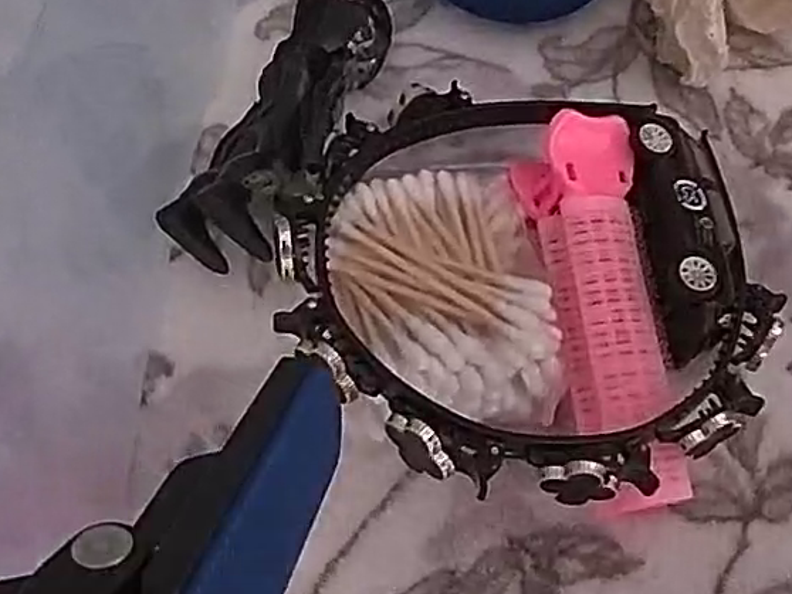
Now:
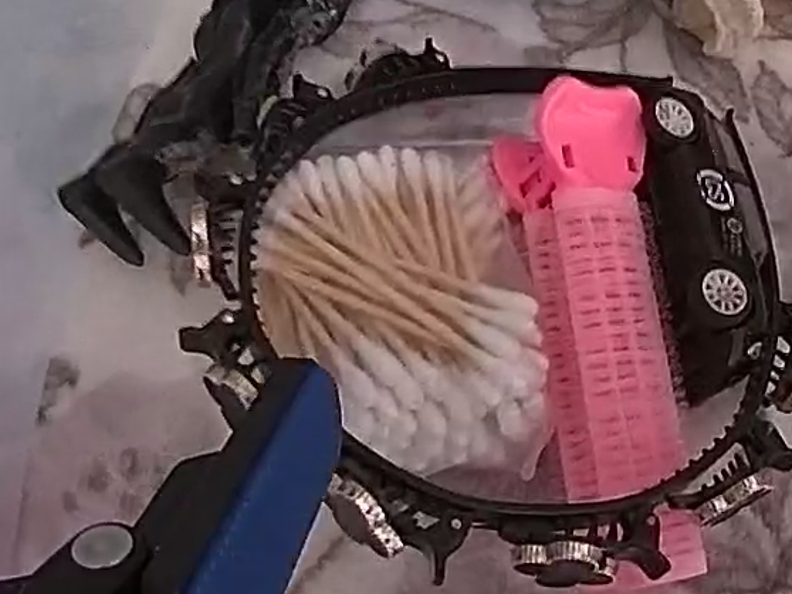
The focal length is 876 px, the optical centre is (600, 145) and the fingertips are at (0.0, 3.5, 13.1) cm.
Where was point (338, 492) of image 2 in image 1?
[404, 431]
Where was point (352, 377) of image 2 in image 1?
[407, 347]
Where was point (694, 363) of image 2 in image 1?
[678, 332]
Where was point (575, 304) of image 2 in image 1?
[581, 287]
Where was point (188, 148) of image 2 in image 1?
[266, 175]
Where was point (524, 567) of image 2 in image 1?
[547, 485]
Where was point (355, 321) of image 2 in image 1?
[407, 306]
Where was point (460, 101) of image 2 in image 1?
[481, 131]
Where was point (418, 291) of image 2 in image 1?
[456, 281]
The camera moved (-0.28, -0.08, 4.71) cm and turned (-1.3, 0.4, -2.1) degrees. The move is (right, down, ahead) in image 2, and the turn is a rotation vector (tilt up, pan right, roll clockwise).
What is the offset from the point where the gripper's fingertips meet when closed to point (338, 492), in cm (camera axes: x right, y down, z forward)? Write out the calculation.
In image 1: (404, 431)
Lens distortion: too large to triangulate
Depth ≈ 12.2 cm
Right of the camera ≈ -4.0 cm
Down from the camera ≈ 5.3 cm
Offset = (right, down, depth) - fingertips = (-4.0, 5.3, 12.2) - (0.0, 3.5, 13.1) = (-4.0, 1.8, -0.9) cm
Would closing now pinch that exact spot? maybe
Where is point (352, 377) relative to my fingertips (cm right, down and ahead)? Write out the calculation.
In image 1: (407, 347)
Lens distortion: large, but it mostly cancels out here
Without the rotation = (407, 347) rotated by (1.3, -0.4, 2.1) degrees = (395, 319)
Disparity in y = 319 - 377 = -58 px
Pixels from centre = 319 - 145 = 174 px
Depth = (focal length · move down - pixels from centre · move ahead) / disparity = (876 · (-0.08) - 174 · 4.71) / (-58) = (-70.08 - 819.54) / (-58) = -889.62 / (-58) = 15.3 cm
Right of the camera ≈ -4.6 cm
Down from the camera ≈ 4.3 cm
Offset = (right, down, depth) - fingertips = (-4.6, 4.3, 15.3) - (0.0, 3.5, 13.1) = (-4.6, 0.8, 2.2) cm
Would closing now pinch that exact spot? no
